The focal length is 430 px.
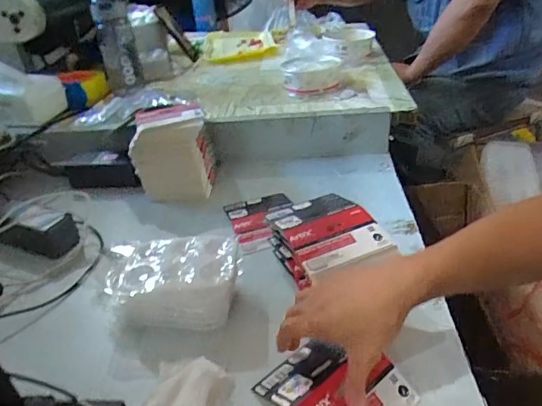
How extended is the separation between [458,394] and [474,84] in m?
0.875

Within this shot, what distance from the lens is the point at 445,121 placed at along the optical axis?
1092mm

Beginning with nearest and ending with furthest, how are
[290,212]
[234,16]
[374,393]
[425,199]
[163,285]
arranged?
1. [374,393]
2. [163,285]
3. [290,212]
4. [425,199]
5. [234,16]

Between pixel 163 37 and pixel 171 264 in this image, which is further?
pixel 163 37

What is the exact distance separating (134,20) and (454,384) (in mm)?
1170

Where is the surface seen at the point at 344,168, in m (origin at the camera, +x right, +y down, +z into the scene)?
(0.128, -0.061, 0.752)

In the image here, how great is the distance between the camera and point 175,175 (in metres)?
0.695

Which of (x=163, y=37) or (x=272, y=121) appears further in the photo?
(x=163, y=37)

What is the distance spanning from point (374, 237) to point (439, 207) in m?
0.468

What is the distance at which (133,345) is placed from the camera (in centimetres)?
46.3

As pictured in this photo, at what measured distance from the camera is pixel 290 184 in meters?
0.723

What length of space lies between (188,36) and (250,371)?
1.063 m

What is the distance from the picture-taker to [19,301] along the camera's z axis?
54.0 cm

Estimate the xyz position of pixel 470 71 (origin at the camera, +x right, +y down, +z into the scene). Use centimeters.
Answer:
(49.1, -32.4, 106.6)

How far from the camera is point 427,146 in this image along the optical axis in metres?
1.169

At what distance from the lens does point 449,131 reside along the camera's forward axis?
1134 mm

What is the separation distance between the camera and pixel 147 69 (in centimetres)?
105.7

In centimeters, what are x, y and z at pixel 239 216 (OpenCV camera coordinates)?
(-4.7, 2.0, 64.0)

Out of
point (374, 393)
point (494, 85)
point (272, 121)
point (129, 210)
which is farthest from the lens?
point (494, 85)

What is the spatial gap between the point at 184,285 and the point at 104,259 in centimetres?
11.0

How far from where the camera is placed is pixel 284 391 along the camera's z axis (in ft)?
1.264

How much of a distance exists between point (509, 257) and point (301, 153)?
1.565 feet

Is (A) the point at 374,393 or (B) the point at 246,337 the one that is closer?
(A) the point at 374,393
